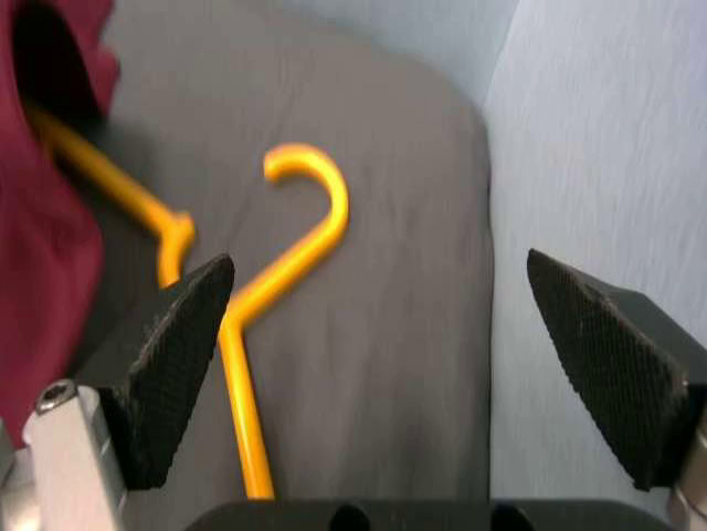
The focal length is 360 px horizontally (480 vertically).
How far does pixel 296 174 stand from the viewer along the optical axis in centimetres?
27.0

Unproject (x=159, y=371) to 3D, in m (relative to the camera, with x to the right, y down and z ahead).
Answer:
(-0.043, 0.017, 0.081)

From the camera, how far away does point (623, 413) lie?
82 millimetres

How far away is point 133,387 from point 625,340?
0.351ft

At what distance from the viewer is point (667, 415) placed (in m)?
0.071

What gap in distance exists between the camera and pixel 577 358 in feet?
0.316

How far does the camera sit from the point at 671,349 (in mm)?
74

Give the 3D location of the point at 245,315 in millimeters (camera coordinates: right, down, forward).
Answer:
(-61, 21, 210)

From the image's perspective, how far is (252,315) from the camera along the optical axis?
8.36 inches

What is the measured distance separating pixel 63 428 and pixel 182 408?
0.029 metres

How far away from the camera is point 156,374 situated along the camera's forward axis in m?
0.079

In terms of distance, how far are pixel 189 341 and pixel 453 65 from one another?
356 millimetres

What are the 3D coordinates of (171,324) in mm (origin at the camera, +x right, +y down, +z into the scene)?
(-43, 10, 87)

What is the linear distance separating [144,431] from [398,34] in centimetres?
37.2

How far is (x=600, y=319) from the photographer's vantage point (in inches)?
3.47

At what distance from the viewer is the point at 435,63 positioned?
0.372 metres
